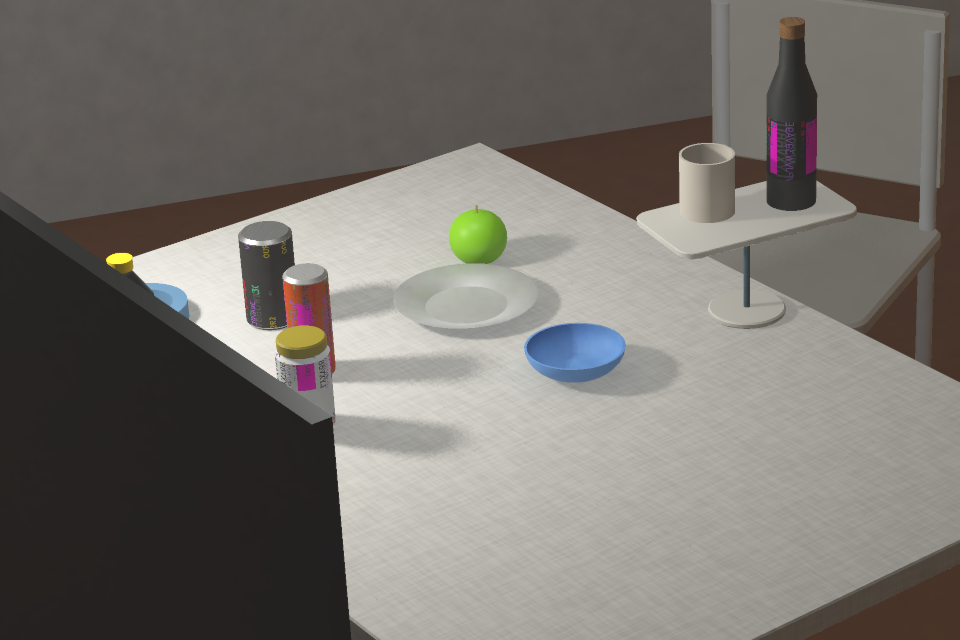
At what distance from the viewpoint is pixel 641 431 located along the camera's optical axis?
2.96m

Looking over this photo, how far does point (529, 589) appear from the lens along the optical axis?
2.68 metres

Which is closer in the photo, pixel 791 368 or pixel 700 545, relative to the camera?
pixel 700 545

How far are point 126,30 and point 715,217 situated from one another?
278.6 cm

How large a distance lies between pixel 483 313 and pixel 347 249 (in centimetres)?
27.6

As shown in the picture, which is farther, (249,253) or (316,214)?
(316,214)

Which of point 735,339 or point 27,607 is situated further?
point 735,339

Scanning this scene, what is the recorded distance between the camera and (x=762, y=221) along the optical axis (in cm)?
312.2

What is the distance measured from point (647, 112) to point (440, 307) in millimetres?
2925

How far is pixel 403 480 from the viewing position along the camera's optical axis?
9.467 ft

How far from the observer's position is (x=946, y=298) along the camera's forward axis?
5253 millimetres

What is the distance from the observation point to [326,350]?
2957 mm

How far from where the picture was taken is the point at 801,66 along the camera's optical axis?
121.20 inches

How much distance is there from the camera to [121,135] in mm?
5756

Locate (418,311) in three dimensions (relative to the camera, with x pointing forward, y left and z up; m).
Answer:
(3.232, 0.076, 0.011)

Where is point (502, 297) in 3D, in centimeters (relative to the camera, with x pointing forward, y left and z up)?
(326.7, -2.8, 2.8)

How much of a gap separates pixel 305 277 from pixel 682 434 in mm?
478
